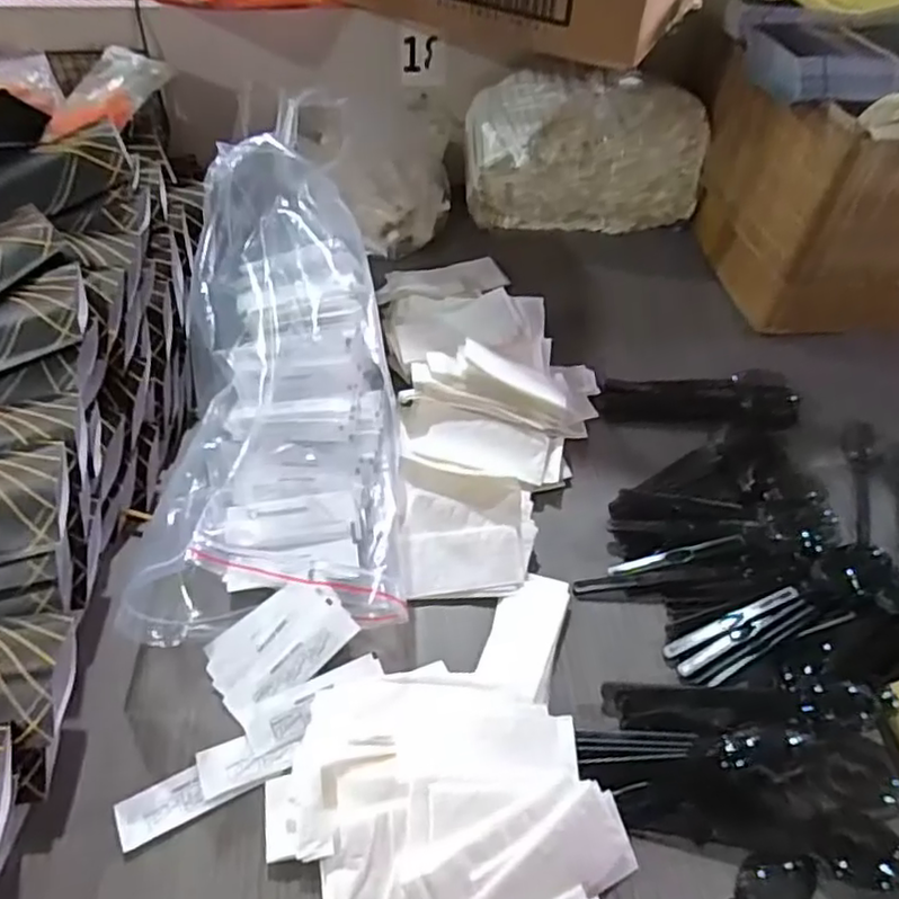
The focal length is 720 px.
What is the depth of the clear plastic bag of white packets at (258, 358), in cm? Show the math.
Edge pixels: (251, 136), (267, 586)
Real size ≈ 34.5 cm
Apparent size = √((267 − 251)² + (586 − 136)²) = 450 px
Depth = focal length × real size / apparent size = 720 × 34.5 / 450 = 55.2 cm
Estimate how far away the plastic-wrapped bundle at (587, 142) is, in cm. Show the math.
Edge pixels: (464, 147), (705, 158)
Real size ≈ 26.6 cm
Apparent size = √((705 − 464)² + (158 − 147)²) = 241 px
Depth = focal length × real size / apparent size = 720 × 26.6 / 241 = 79.5 cm
